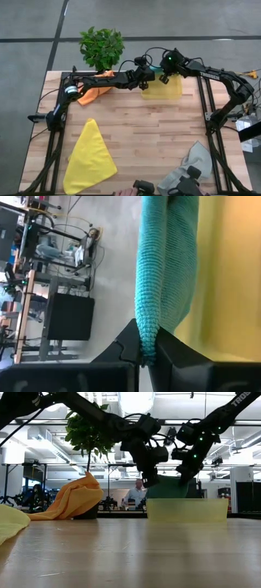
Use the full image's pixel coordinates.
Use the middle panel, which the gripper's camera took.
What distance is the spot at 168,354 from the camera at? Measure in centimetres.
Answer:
6.3 cm
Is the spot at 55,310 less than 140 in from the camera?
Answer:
yes
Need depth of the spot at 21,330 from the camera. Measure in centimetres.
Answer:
210.8 cm
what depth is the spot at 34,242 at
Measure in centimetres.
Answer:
246.3 cm
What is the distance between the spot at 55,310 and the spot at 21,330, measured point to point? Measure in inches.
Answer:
20.9 in
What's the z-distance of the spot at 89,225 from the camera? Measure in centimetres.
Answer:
294.8 cm
